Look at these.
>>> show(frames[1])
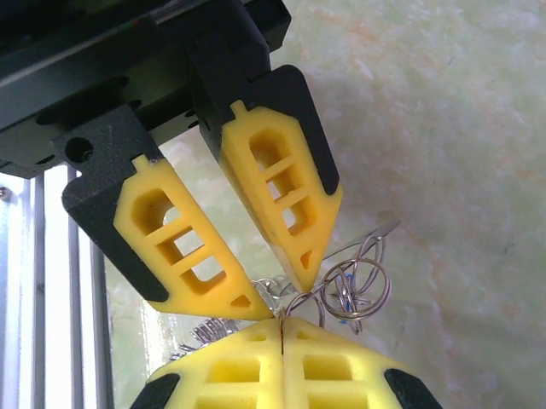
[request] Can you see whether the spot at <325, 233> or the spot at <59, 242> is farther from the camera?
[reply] It would be the spot at <59, 242>.
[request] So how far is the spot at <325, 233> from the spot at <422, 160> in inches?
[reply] roughly 9.2 inches
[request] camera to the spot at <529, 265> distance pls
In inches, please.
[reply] 10.6 inches or so.
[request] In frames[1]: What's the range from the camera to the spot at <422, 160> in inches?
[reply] The camera is 11.8 inches from the spot at <422, 160>.
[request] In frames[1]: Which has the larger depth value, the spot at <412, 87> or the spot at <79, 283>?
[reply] the spot at <412, 87>
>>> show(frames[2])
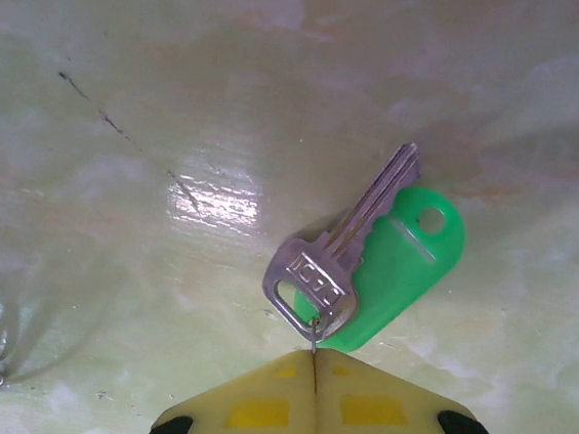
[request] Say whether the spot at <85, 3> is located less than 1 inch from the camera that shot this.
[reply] No.
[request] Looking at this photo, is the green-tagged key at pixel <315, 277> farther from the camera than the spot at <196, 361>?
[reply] No.
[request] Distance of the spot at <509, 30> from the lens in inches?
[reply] The camera is 2.9 inches from the spot at <509, 30>.
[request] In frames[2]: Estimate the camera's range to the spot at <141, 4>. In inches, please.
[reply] Estimated at 3.2 inches.
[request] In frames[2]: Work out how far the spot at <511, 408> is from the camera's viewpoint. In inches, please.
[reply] About 4.8 inches.
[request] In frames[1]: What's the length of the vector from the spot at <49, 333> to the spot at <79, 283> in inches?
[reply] 1.7 inches or so.
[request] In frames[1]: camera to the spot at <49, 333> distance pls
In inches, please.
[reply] The depth is 10.4 inches.
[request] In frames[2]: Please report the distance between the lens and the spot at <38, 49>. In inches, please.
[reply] Close to 3.5 inches.
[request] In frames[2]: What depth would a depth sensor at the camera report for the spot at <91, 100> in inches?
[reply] It's 3.7 inches away.
